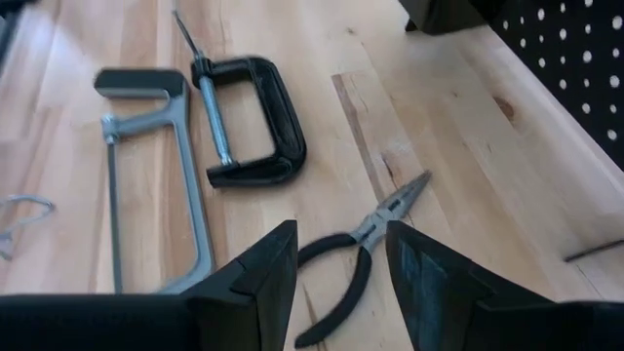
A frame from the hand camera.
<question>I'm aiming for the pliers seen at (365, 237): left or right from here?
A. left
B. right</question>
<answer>B</answer>
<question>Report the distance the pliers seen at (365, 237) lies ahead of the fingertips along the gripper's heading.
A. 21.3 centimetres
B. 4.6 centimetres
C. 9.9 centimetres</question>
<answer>C</answer>
